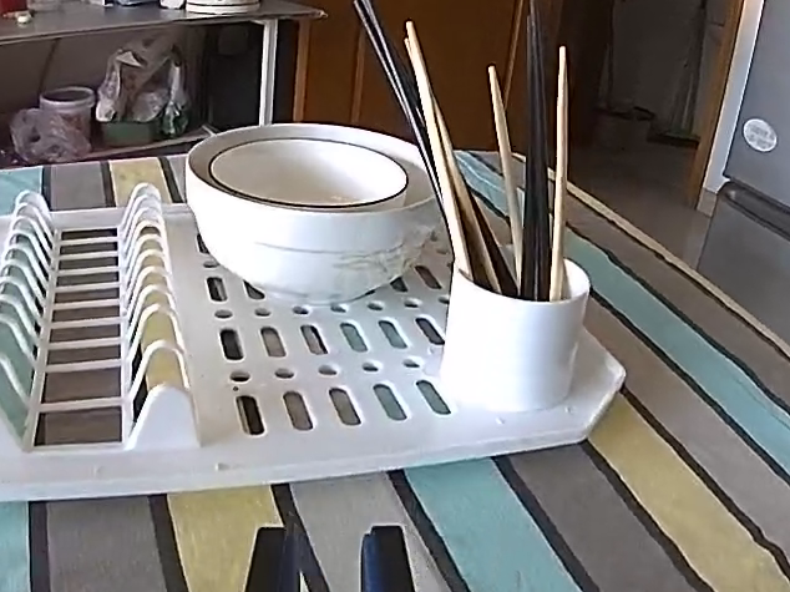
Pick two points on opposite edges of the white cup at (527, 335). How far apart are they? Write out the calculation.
True size ~ 6.4 cm
Edges: (447, 324), (577, 343)
Apparent size = sqrt((577 - 447)**2 + (343 - 324)**2) = 131 px
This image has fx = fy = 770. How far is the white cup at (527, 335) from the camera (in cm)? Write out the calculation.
Distance = focal length * true size / apparent size = 770 * 6.4 / 131 = 37.6 cm
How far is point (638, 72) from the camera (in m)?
3.497
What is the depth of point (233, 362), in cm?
39.4
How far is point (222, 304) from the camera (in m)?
0.446
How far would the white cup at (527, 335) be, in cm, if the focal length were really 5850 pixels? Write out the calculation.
Distance = focal length * true size / apparent size = 5850 * 6.4 / 131 = 285.8 cm
